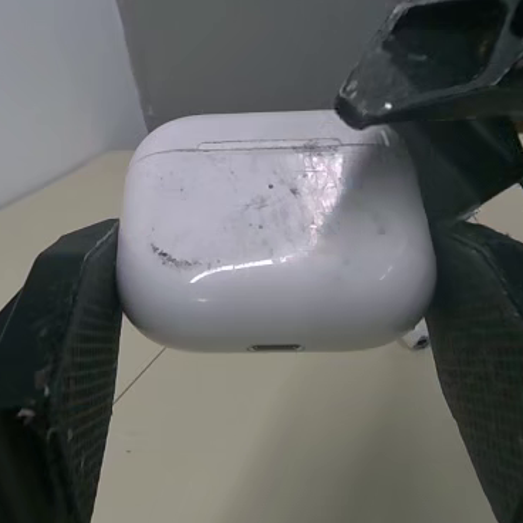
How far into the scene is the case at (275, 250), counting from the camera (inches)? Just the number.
3.3
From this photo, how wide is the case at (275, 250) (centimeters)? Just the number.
4.8
